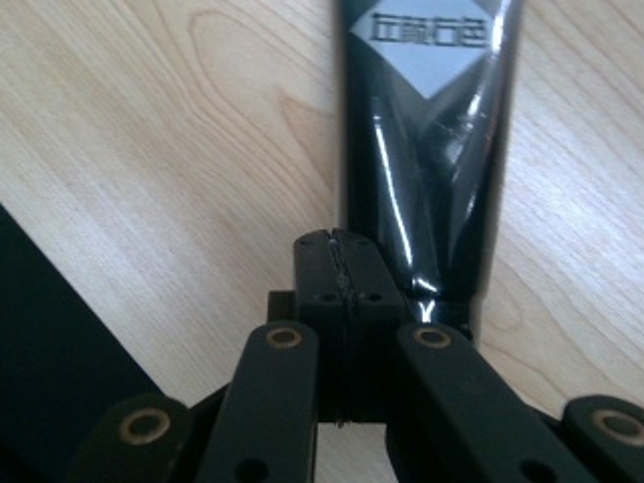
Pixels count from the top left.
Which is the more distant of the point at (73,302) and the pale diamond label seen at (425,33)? The point at (73,302).
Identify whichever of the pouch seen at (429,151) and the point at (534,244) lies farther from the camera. The point at (534,244).
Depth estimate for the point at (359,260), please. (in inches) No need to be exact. Approx. 4 inches.
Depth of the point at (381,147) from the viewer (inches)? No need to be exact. Approx. 5 inches.
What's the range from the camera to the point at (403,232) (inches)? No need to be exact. Approx. 4 inches.
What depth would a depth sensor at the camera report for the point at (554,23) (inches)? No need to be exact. Approx. 5 inches.
